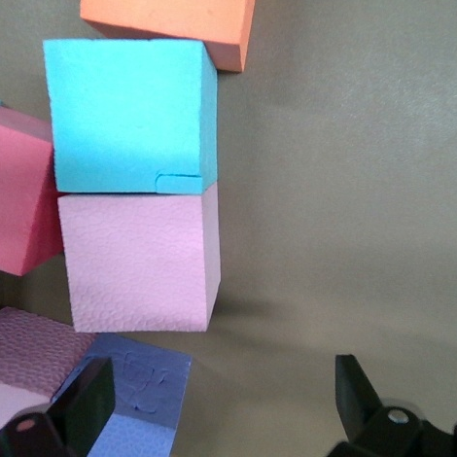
If you swept your gaze across the photo from one side edge to the other, which edge, right or left, should you start from to reach the light blue block at (134, 102) as early as possible? Left
After mirroring the image horizontally, which of the two has the larger x coordinate, the orange block at (212, 17) or the light blue block at (134, 102)? The light blue block
